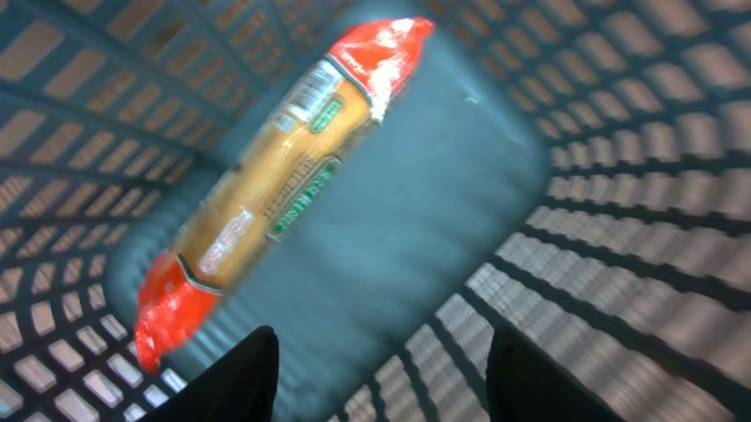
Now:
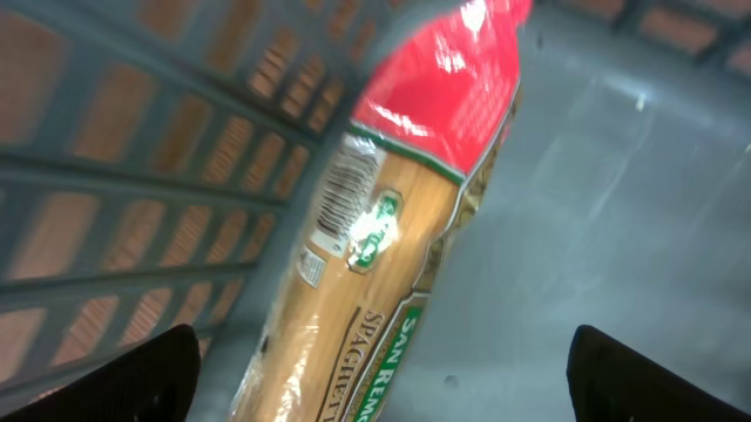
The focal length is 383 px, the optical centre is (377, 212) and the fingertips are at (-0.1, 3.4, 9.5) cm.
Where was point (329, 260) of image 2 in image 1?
[298, 121]
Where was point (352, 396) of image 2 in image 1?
[284, 202]
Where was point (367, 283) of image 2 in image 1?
[313, 139]
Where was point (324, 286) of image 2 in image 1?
[291, 134]
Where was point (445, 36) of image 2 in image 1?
[388, 29]
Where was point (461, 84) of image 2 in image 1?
[388, 55]
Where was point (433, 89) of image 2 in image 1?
[374, 52]
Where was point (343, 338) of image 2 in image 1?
[290, 166]
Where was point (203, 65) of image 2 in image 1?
out of view
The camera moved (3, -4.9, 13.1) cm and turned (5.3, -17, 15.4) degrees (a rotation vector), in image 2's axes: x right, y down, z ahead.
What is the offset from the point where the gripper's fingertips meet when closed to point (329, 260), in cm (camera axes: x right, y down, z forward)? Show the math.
Same point in image 1: (298, 121)
Lens distortion: small
Corrected for the turn = (298, 121) rotated by (-5.3, 17, -15.4) degrees = (396, 167)
Parallax in y = 167 - 260 = -93 px
Pixels from centre = 167 - 212 = -45 px
Depth = (focal length × move down - pixels from centre × move ahead) / parallax = (383 × (-4.9) - (-45) × 13.1) / (-93) = (-1876.7 - (-589.5)) / (-93) = -1287.2 / (-93) = 13.8 cm
Right of the camera = (x - centre x) × depth / focal length = (329 - 377) × 13.8 / 383 = -1.7 cm
Down from the camera = (y - centre y) × depth / focal length = (260 - 212) × 13.8 / 383 = 1.7 cm
Offset = (right, down, depth) - fingertips = (-1.7, 1.7, 13.8) - (-0.1, 3.4, 9.5) = (-1.6, -1.7, 4.3) cm
Is that point where the fingertips would close? no
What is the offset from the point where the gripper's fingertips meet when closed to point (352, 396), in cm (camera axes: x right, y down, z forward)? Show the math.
Same point in image 1: (284, 202)
Lens distortion: small
Corrected for the turn = (284, 202) rotated by (-5.3, 17, -15.4) degrees = (403, 247)
Parallax in y = 247 - 396 = -149 px
Pixels from centre = 247 - 212 = 35 px
Depth = (focal length × move down - pixels from centre × move ahead) / parallax = (383 × (-4.9) - 35 × 13.1) / (-149) = (-1876.7 - 458.5) / (-149) = -2335.2 / (-149) = 15.7 cm
Right of the camera = (x - centre x) × depth / focal length = (352 - 377) × 15.7 / 383 = -1.0 cm
Down from the camera = (y - centre y) × depth / focal length = (396 - 212) × 15.7 / 383 = 7.5 cm
Offset = (right, down, depth) - fingertips = (-1.0, 7.5, 15.7) - (-0.1, 3.4, 9.5) = (-0.9, 4.1, 6.2) cm
Is that point where the fingertips would close? no
